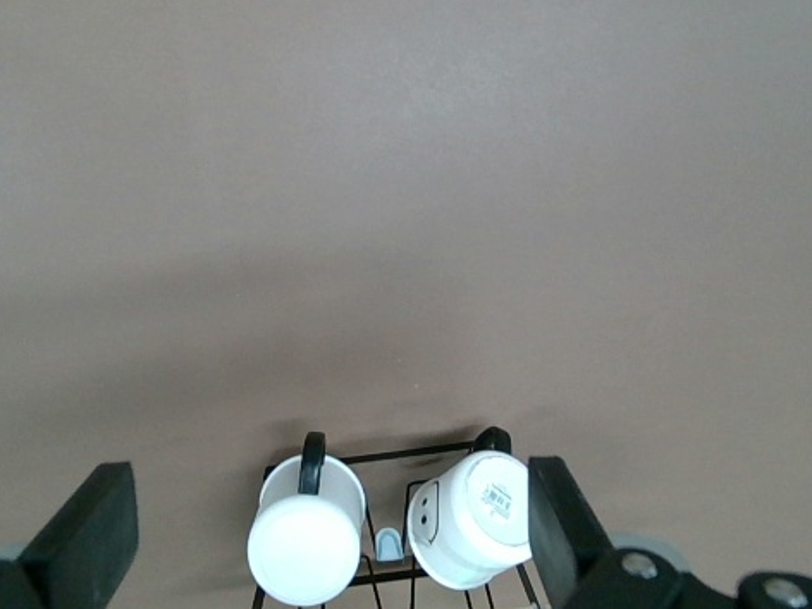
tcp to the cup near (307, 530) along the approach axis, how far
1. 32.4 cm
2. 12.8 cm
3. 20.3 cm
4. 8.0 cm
1
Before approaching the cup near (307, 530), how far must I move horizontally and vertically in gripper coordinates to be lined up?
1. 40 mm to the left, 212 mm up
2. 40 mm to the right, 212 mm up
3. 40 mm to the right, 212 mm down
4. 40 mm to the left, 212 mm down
4
